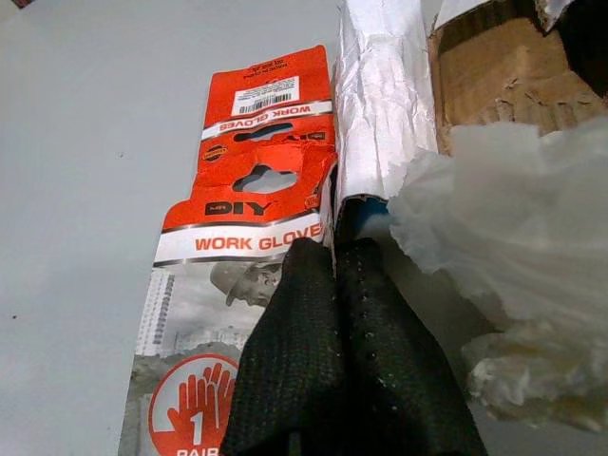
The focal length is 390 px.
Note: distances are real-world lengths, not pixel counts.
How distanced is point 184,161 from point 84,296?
2.31 inches

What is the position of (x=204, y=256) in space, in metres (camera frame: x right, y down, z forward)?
(-0.028, 0.010, 0.113)

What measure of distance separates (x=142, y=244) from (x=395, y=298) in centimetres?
9.0

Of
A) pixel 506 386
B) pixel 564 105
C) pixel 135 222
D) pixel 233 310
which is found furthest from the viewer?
pixel 135 222

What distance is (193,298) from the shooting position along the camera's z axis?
0.11 meters

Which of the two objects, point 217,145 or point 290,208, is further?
point 217,145

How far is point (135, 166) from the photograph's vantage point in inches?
6.27

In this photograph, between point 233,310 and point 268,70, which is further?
point 268,70

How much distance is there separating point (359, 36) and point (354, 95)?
3.0 cm

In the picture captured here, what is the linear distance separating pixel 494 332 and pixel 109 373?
9.9cm

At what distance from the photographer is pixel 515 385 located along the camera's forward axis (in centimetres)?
6.0

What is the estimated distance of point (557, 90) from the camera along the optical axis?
8.9 cm

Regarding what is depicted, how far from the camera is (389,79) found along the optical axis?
0.11m

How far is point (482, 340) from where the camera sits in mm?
65

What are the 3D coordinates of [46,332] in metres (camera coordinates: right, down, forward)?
(-0.083, 0.036, 0.125)

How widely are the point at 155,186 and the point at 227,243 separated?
48 mm

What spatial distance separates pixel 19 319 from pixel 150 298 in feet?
0.19

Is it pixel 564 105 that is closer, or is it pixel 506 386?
pixel 506 386

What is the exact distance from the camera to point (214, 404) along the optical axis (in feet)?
0.29

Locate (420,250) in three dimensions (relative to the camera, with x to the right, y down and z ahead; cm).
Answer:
(2.2, 0.5, 7.0)

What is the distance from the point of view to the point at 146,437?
0.09 metres

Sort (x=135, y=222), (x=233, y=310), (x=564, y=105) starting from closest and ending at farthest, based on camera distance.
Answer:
(x=564, y=105) < (x=233, y=310) < (x=135, y=222)

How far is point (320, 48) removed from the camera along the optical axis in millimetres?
161
